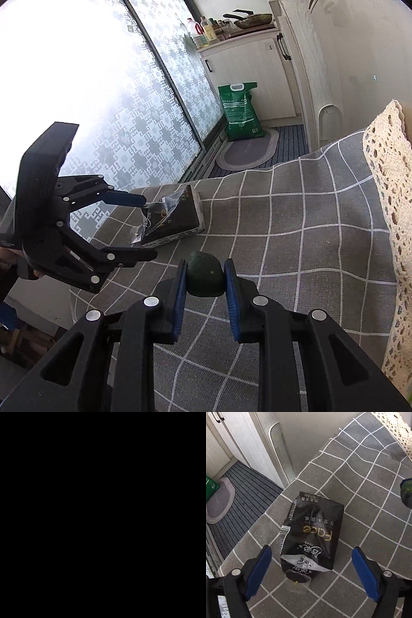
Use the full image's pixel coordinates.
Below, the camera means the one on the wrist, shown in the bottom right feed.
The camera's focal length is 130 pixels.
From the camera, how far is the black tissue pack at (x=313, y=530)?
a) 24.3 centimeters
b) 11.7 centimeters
b
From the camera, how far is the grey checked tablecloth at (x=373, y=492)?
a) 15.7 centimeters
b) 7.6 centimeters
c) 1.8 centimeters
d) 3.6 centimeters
a
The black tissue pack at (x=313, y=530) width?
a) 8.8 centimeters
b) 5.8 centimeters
b
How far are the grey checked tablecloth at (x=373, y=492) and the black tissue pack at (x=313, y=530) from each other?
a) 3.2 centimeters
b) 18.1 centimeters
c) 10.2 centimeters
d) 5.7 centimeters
c
